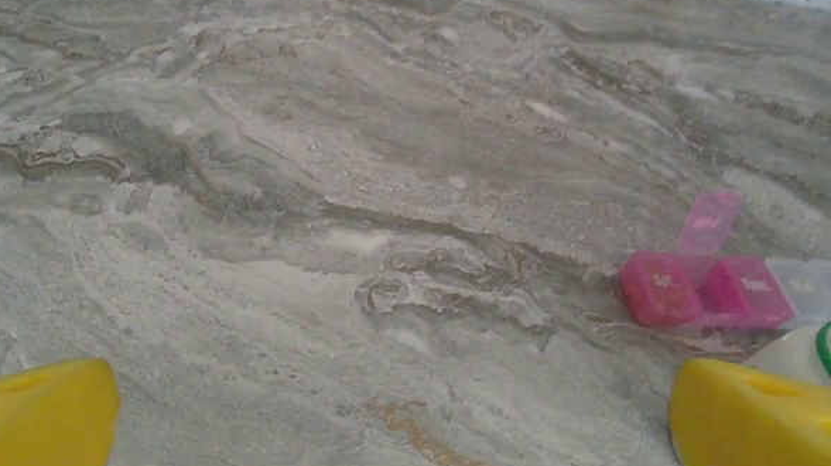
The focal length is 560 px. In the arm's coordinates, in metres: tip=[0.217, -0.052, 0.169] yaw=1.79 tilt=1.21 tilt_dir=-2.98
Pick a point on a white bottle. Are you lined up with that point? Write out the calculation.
White bottle: at (797, 355)
Spot straight below the gripper: below the image
Gap right in the image ≈ 0.165 m
Gap up in the image ≈ 0.056 m
Image right, in the arm's axes = (cos(yaw), sin(yaw)) = (cos(1.79), sin(1.79)) = (-0.217, 0.976)
Image up, in the arm's axes = (-sin(yaw), cos(yaw)) = (-0.976, -0.217)
Move = gap right * image right + gap up * image up = 0.165 * (-0.217, 0.976) + 0.056 * (-0.976, -0.217) = (-0.090, 0.149) m
Target = tip + move = (0.217, -0.052) + (-0.090, 0.149) = (0.127, 0.097) m
Length of the move = sqrt((-0.090)^2 + 0.149^2) = 0.174 m
Lined up (within 0.02 m)? 0.174 >= 0.02, so no
